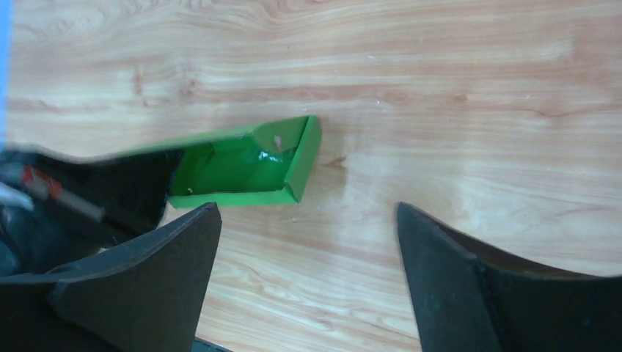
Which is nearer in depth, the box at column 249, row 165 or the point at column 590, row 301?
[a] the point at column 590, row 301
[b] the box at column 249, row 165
[a]
